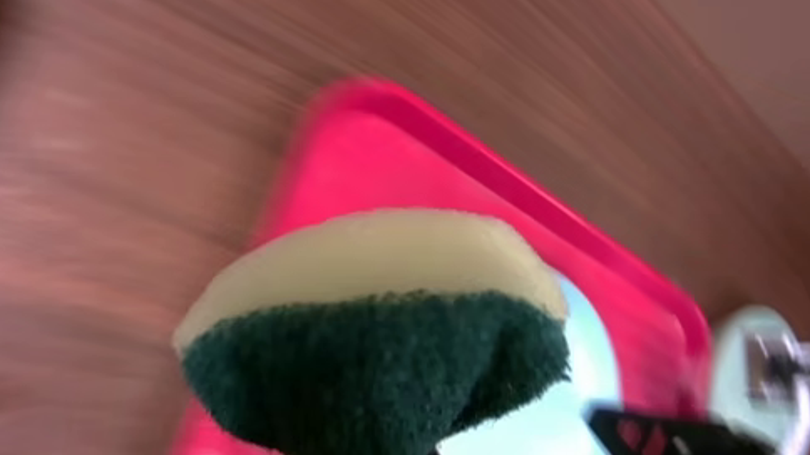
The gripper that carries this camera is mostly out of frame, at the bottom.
Question: Distance from the end of the fingers to the red tray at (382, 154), please. (Unit: cm) Roughly is fine. Just the number.
Answer: 22

